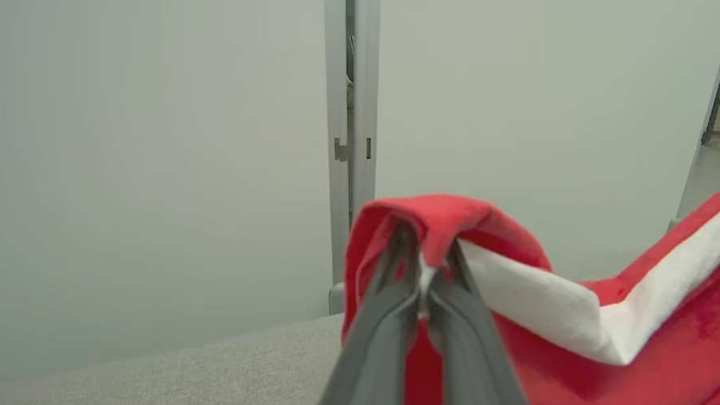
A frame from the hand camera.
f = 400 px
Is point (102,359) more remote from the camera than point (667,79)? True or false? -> False.
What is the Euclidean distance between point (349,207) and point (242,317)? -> About 10.0 inches.
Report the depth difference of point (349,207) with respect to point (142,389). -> About 13.6 inches.
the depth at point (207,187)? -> About 23.4 inches.
